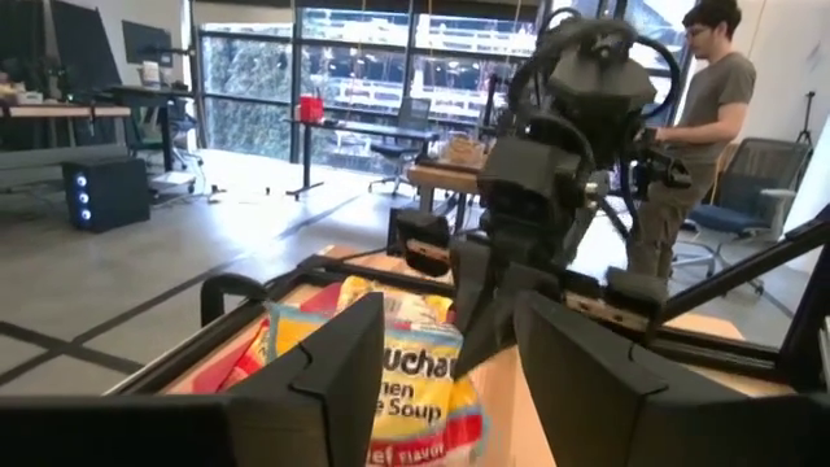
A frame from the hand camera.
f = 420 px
How much does the wrist need to advance for the fingertips to be even with the ramen packet seen at column 431, row 304 (centimetres)? Just the number.

35.1

